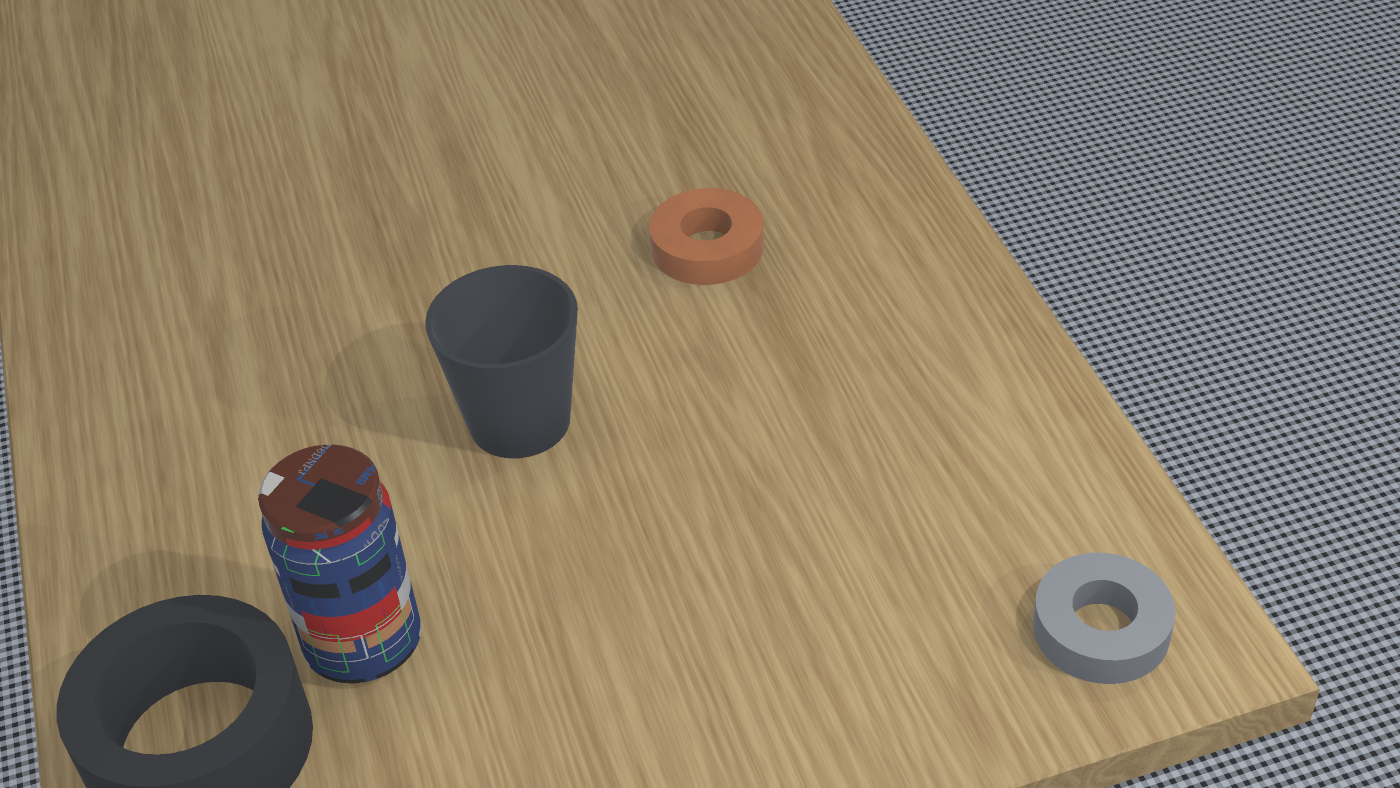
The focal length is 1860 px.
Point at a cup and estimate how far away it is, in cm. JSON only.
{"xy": [503, 333], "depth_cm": 104.7}
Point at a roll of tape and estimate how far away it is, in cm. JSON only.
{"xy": [1101, 646], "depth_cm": 89.7}
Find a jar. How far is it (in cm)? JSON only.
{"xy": [340, 563], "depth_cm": 85.9}
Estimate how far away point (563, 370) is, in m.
0.998
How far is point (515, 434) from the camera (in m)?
1.015
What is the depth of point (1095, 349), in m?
2.342
